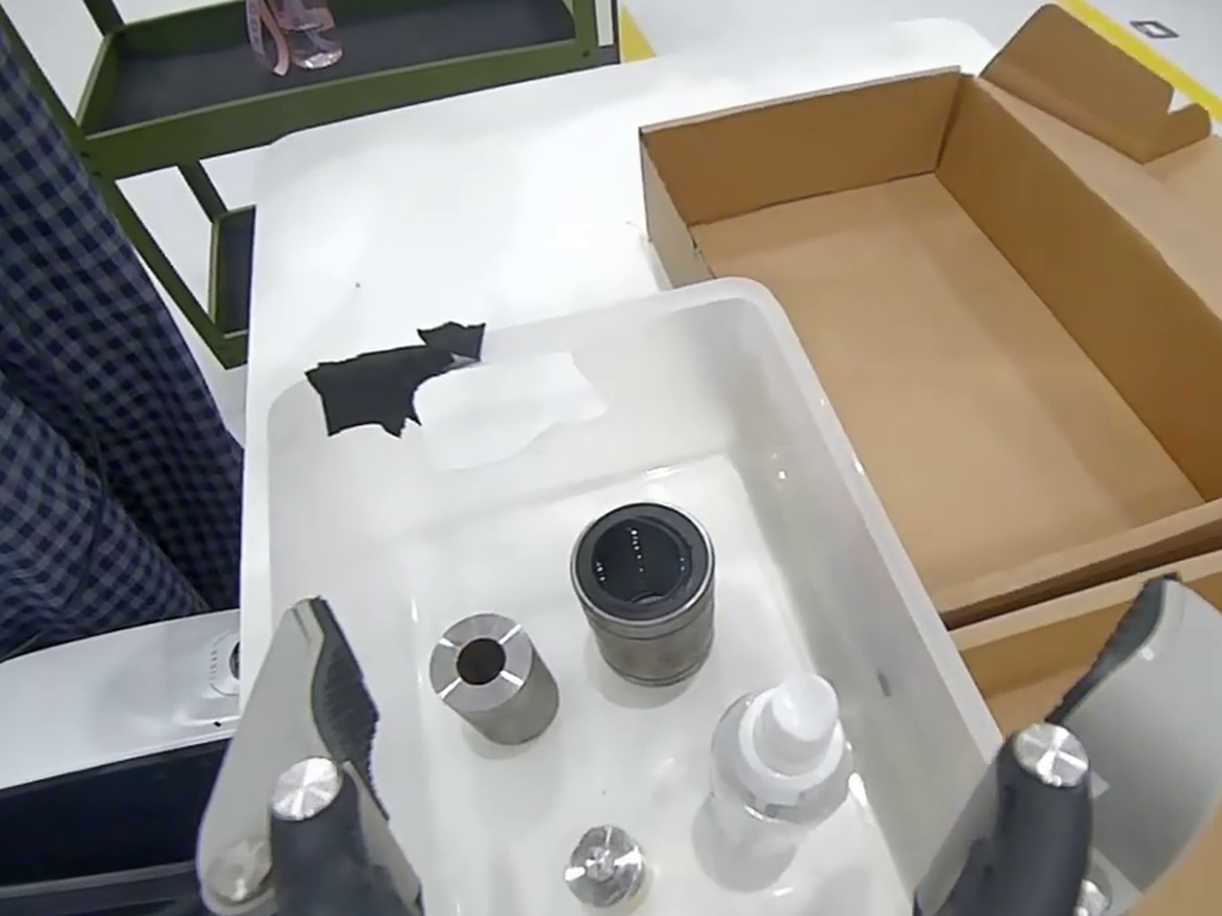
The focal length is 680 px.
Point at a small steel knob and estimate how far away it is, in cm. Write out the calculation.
Pixel: (601, 870)
Endpoints: (572, 852), (644, 888)
Size in pixels = sqrt((644 - 572)^2 + (888 - 852)^2) = 80 px
Real size: about 2.6 cm
Distance = focal length * real size / size in pixels = 680 * 2.6 / 80 = 22.1 cm
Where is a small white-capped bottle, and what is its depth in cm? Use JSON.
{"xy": [780, 758], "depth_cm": 15.7}
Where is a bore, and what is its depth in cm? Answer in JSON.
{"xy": [489, 677], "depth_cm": 25.8}
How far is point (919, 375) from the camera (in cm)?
36.7
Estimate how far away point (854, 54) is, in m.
0.541
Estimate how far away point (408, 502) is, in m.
0.317
